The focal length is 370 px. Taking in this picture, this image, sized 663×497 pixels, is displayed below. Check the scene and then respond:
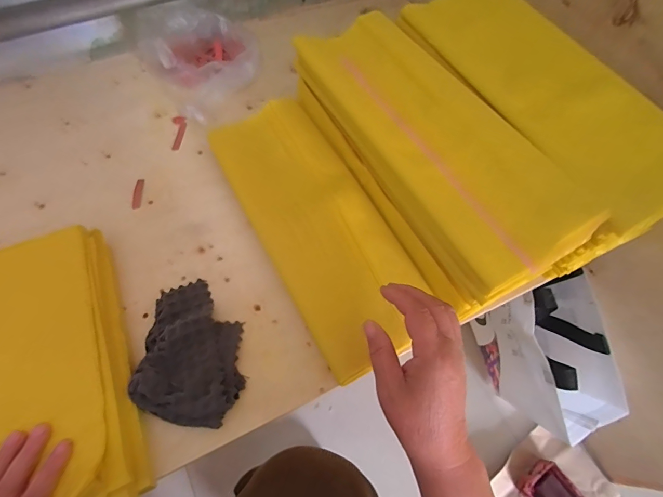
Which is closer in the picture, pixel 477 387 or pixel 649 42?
pixel 649 42

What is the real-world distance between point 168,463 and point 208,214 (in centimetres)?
27.9

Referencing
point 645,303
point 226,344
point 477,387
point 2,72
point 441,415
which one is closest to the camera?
point 441,415

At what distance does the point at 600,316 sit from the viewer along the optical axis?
1.859 feet

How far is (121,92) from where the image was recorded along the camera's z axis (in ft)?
1.925

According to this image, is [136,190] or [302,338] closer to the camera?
[302,338]

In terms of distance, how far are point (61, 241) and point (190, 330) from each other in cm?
17.8

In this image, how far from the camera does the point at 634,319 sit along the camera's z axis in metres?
0.530

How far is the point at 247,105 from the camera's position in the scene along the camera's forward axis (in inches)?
22.91

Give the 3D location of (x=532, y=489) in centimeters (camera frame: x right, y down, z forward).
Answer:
(37.7, 45.1, 69.0)

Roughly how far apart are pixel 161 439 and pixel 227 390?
7.9 cm

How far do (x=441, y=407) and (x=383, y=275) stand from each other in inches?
6.21

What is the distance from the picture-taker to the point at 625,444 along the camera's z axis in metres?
0.648

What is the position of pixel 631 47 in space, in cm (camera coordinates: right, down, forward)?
(34.3, -23.1, 42.2)

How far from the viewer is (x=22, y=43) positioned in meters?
0.597

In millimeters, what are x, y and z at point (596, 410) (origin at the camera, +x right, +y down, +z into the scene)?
(426, 261, 593)

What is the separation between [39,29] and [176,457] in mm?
669

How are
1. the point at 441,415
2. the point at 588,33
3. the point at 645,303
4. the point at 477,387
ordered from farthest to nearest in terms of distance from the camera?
the point at 477,387 > the point at 645,303 > the point at 588,33 > the point at 441,415

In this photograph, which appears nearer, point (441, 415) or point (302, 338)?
point (441, 415)

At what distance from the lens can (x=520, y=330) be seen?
23.58 inches

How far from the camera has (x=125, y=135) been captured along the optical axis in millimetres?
552

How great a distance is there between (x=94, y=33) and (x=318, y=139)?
1.640 ft

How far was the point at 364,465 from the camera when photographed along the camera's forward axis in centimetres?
73.0
